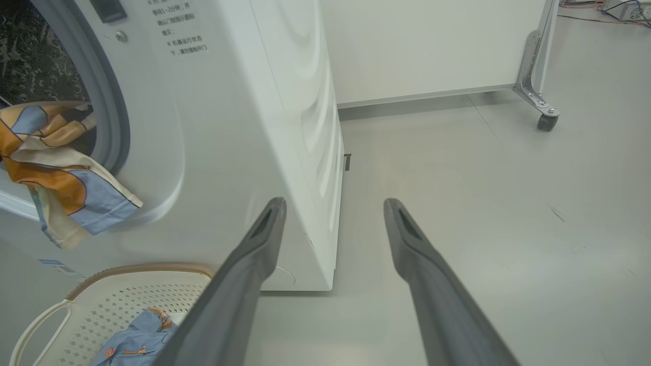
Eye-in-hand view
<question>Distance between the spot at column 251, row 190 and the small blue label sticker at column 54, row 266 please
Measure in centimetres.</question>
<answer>~49.0 cm</answer>
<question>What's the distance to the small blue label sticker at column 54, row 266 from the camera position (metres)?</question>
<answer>Its depth is about 0.436 m.</answer>
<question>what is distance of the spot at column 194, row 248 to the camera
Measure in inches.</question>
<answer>Its depth is about 13.3 in.</answer>
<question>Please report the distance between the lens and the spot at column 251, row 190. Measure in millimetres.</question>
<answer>256 mm.</answer>
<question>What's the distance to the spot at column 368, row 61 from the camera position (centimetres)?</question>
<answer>Somewhere near 70.1 cm.</answer>
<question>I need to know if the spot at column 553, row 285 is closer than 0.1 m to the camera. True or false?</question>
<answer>false</answer>
